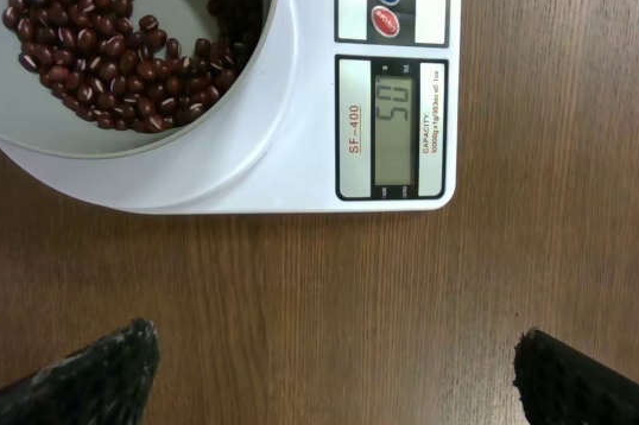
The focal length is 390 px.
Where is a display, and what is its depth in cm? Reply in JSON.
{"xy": [394, 87], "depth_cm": 18.6}
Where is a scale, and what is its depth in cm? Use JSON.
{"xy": [326, 139], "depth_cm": 18.3}
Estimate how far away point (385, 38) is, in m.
0.183
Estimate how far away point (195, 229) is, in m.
0.209
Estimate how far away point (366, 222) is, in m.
0.213
